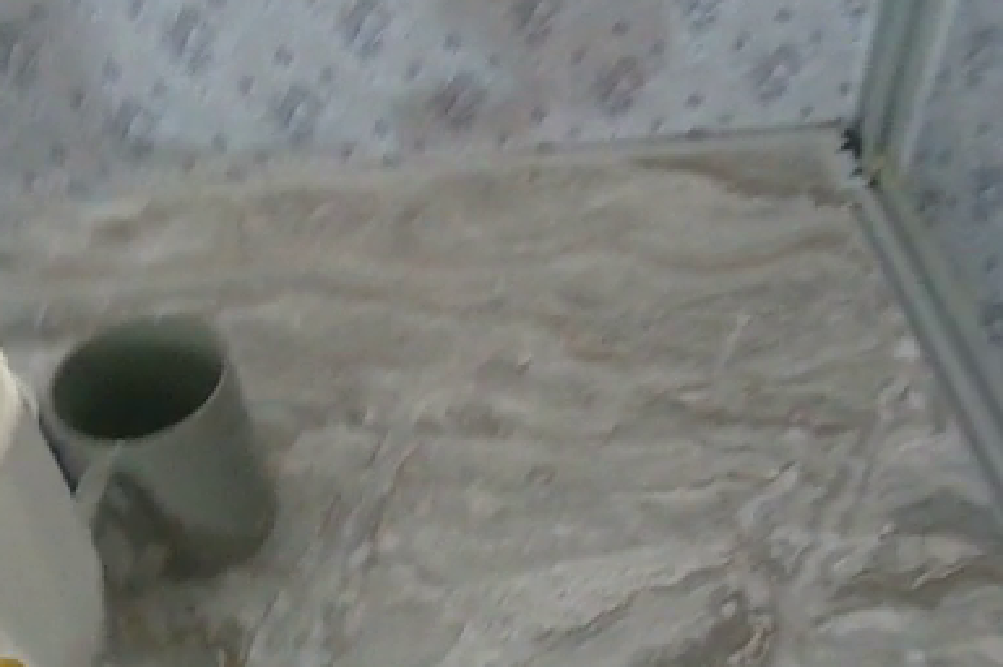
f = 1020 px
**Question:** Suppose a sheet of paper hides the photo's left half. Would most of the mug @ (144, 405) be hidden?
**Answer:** yes

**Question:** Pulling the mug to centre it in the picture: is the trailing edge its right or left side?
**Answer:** left

